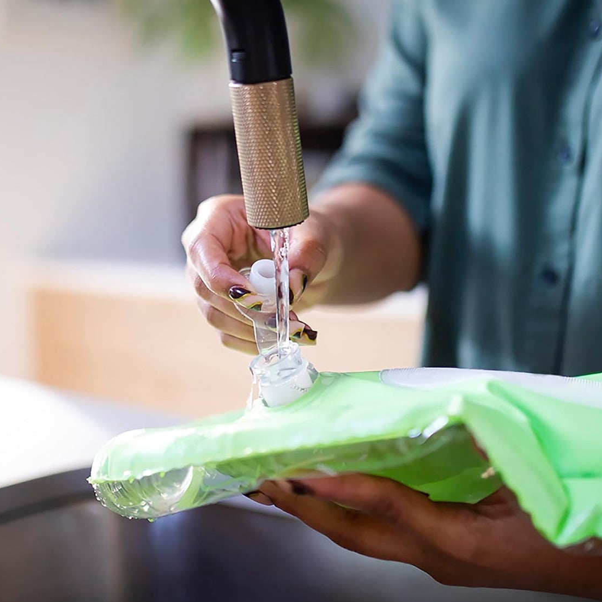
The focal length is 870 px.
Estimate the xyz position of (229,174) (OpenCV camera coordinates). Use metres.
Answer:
(-0.18, -0.32, 2.18)

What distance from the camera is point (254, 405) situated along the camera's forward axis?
349 millimetres

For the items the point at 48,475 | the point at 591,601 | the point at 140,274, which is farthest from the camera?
the point at 140,274

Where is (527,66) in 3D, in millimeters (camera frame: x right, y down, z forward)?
(163, -169, 629)

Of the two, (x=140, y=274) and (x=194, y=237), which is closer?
(x=194, y=237)

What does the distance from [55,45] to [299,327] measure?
6.02 feet

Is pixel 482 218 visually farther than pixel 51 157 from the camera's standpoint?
No

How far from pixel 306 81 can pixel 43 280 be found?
807 millimetres

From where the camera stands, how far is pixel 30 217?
2.04m

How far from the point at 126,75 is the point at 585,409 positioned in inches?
83.5

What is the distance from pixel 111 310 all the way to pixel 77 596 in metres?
1.39

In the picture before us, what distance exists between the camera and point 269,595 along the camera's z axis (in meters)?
0.49

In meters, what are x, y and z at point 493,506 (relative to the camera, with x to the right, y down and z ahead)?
(0.06, 0.07, 0.28)

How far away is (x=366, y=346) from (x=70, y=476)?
3.51ft

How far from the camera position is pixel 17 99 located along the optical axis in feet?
6.46

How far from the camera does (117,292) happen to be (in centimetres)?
184

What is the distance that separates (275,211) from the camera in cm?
27

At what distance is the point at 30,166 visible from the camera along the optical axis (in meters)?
2.02

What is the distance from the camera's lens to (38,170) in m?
2.05

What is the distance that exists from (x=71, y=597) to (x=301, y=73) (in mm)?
1812

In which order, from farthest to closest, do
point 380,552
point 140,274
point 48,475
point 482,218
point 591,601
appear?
point 140,274
point 482,218
point 48,475
point 591,601
point 380,552

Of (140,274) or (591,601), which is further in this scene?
(140,274)

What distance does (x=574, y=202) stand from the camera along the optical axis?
2.06ft
